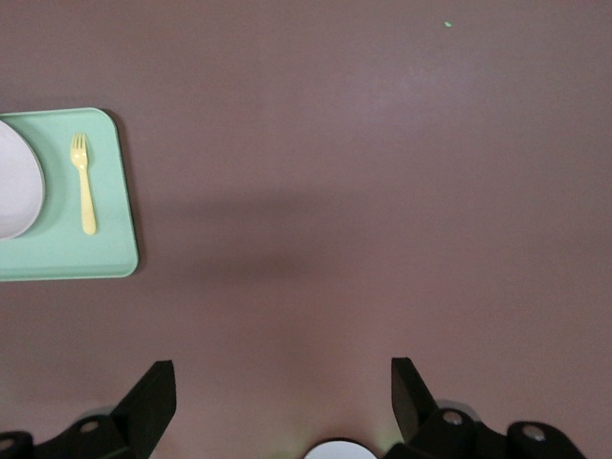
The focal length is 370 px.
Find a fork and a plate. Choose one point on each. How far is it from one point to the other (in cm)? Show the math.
Fork: at (83, 182), depth ~ 56.6 cm
Plate: at (18, 191), depth ~ 58.3 cm
Difference across the image ~ 11.6 cm
Depth difference = 58.3 - 56.6 = 1.7 cm
Total distance = sqrt(difference across the image**2 + depth difference**2) = sqrt(11.6**2 + 1.7**2) = 11.7 cm
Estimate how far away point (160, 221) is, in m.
0.575
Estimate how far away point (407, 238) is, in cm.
55.0
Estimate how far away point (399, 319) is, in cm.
58.4
